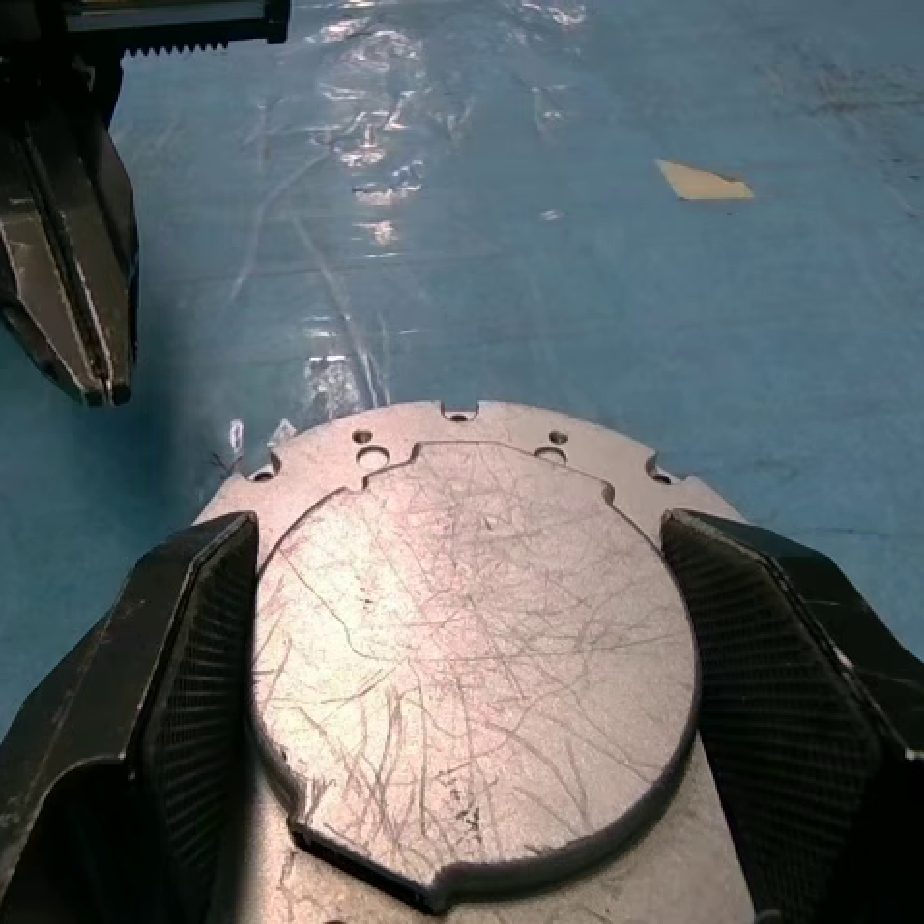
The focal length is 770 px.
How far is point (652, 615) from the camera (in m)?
0.089
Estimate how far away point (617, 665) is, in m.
0.084
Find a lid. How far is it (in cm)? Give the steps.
Location: (468, 646)
Endpoints: (265, 741), (673, 587)
Apparent span = sqrt((673 - 265)**2 + (741 - 587)**2) = 436 px
Real span ~ 5.1 cm
Depth = focal length * real span / apparent span = 770 * 5.1 / 436 = 9.0 cm
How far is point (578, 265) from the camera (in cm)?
22.5
